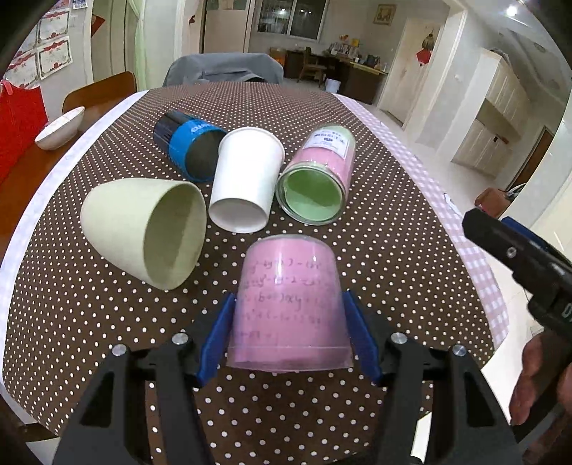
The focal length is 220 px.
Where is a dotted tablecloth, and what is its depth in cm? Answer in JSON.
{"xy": [393, 250], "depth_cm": 22.1}
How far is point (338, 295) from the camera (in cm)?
10.8
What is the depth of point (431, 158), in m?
2.38
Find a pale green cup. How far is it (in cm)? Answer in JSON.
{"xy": [142, 229], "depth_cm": 10.3}
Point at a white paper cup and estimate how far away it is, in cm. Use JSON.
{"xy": [247, 178], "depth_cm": 17.4}
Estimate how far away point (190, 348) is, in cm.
6.8
